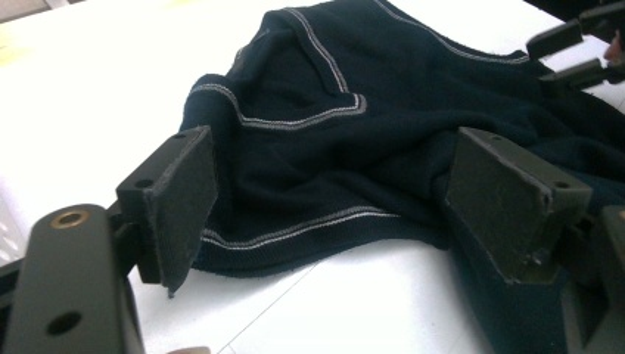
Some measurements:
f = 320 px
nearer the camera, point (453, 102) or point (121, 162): Point (121, 162)
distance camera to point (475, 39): 15 in
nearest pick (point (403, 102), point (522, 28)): Point (403, 102)
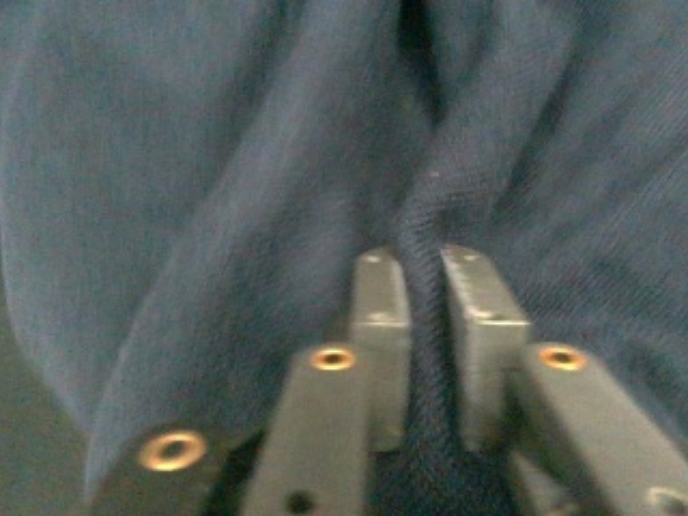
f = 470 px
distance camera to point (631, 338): 3 in
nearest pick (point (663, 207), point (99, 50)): Point (663, 207)
